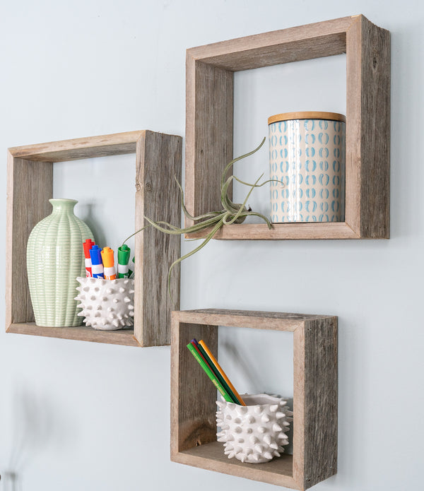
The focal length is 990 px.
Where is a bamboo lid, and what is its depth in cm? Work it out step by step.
Position in the image: (307, 116)
Endpoints: (268, 118), (345, 116)
Size in pixels = √((345 - 268)² + (118 - 116)²) = 77 px
Physical size ≈ 10.3 cm
Depth = focal length · physical size / size in pixels = 990 · 10.3 / 77 = 132.4 cm
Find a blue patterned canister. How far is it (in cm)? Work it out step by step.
Position in the image: (307, 167)
Endpoints: (306, 113), (307, 220)
Size in pixels = √((307 - 306)² + (220 - 113)²) = 107 px
Physical size ≈ 14.4 cm
Depth = focal length · physical size / size in pixels = 990 · 14.4 / 107 = 133.2 cm
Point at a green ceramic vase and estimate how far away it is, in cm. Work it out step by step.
Position in the image: (56, 265)
Endpoints: (52, 326), (62, 199)
Size in pixels = √((62 - 52)² + (326 - 199)²) = 127 px
Physical size ≈ 20.7 cm
Depth = focal length · physical size / size in pixels = 990 · 20.7 / 127 = 161.4 cm
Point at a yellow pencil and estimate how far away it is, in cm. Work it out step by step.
Position in the image: (221, 371)
Endpoints: (200, 340), (244, 405)
Size in pixels = √((244 - 200)² + (405 - 340)²) = 78 px
Physical size ≈ 11.0 cm
Depth = focal length · physical size / size in pixels = 990 · 11.0 / 78 = 139.6 cm
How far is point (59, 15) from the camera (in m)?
1.738
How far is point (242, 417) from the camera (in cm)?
135.8
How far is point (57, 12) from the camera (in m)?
1.742
